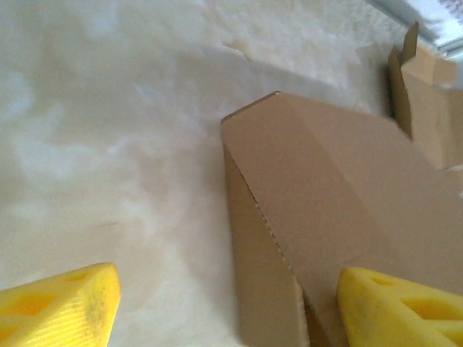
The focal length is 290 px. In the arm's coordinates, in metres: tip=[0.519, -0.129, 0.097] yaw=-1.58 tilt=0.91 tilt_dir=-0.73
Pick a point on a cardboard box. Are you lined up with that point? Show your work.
Cardboard box: at (333, 191)
Going straight down, the gripper lands at: (137, 259)
Error right in the image ≈ 0.060 m
Error up in the image ≈ 0.035 m
Image right, in the arm's axes = (cos(yaw), sin(yaw)) = (cos(-1.58), sin(-1.58)) = (-0.009, -1.000)
Image up, in the arm's axes = (-sin(yaw), cos(yaw)) = (1.000, -0.009)
Move = error right · image right + error up · image up = 0.060 · (-0.009, -1.000) + 0.035 · (1.000, -0.009) = (0.034, -0.060) m
New position = tip + move = (0.519, -0.129) + (0.034, -0.060) = (0.553, -0.189) m
Distance to move = √(0.034² + (-0.060)²) = 0.069 m
Lined up (within 0.02 m)? 0.069 ≥ 0.02, so no
